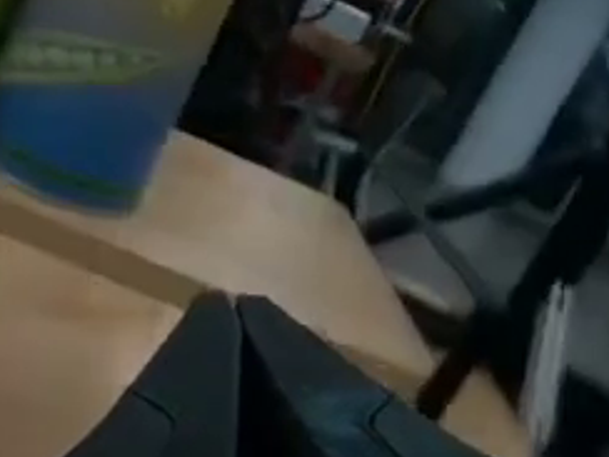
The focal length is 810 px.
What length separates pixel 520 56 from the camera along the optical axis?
14.537 ft

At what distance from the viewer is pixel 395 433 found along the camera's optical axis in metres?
0.071

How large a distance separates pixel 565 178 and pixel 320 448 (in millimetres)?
786

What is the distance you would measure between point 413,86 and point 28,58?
392.2 cm

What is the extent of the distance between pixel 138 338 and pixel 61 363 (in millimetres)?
74

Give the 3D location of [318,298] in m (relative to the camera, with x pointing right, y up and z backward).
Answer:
(0.004, -0.024, -0.279)

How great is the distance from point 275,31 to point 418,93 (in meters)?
3.525

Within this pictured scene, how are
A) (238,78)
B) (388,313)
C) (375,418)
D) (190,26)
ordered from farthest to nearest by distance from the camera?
(238,78), (388,313), (190,26), (375,418)

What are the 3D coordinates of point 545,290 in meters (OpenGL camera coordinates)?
(0.225, -0.059, -0.819)

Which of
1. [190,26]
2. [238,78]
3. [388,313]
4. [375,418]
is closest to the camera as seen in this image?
[375,418]

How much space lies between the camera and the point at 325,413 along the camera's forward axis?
0.242 feet

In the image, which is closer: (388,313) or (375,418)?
(375,418)

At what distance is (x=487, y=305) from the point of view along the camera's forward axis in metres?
0.839

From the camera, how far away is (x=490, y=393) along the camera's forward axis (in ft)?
2.373

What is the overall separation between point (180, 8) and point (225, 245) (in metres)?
0.084

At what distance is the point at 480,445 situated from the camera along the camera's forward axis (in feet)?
2.017

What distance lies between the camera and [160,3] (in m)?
0.242

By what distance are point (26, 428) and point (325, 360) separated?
0.329 m

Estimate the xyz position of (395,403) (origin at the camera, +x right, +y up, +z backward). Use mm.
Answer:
(8, -16, -77)

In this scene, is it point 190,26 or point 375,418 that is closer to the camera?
point 375,418

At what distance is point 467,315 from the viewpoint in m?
0.863

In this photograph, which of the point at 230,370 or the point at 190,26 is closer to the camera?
the point at 230,370

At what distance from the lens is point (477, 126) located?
178.81 inches
